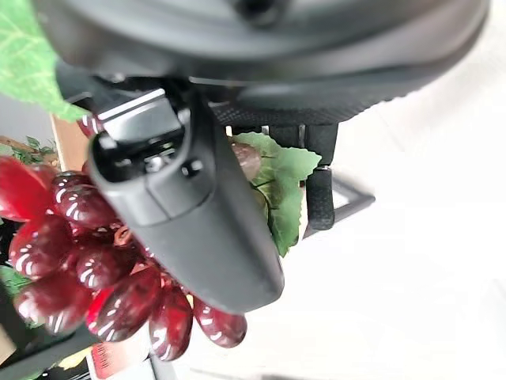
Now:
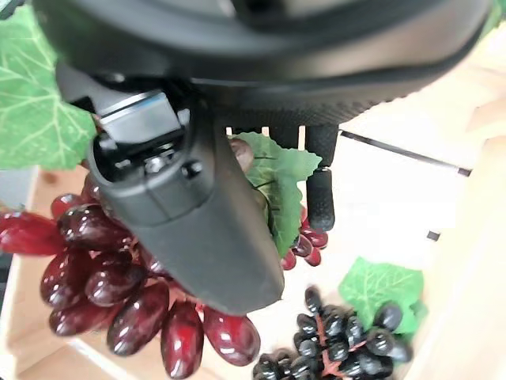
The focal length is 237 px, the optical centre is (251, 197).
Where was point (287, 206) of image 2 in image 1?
moved
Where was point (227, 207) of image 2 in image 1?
on the gripper
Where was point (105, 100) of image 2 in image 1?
moved
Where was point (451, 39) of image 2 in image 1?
on the gripper
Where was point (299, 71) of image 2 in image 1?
on the gripper
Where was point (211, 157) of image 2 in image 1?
on the gripper
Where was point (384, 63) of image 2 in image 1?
on the gripper
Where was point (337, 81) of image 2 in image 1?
on the gripper
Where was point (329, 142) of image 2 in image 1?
on the gripper
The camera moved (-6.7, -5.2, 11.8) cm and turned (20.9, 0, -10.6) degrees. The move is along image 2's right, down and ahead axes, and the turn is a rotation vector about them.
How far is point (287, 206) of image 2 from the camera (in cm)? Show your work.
Same point in image 1: it moved, so can't triangulate
Depth ≈ 11.0 cm
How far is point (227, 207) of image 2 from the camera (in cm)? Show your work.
Same point in image 1: it moves with the camera, so can't triangulate
Depth ≈ 5.9 cm
